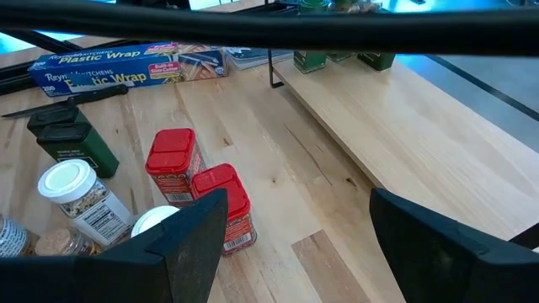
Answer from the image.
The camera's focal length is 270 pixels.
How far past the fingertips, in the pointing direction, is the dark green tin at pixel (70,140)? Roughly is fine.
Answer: 22 cm.
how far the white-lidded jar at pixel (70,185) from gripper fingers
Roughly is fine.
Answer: 24 cm.
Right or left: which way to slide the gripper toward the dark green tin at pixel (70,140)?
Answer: Left.
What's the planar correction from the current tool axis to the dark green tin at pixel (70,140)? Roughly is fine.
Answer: Left: 26 cm, down: 4 cm.
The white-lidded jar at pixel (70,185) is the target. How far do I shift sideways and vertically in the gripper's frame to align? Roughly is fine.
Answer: Left: 20 cm, down: 6 cm.
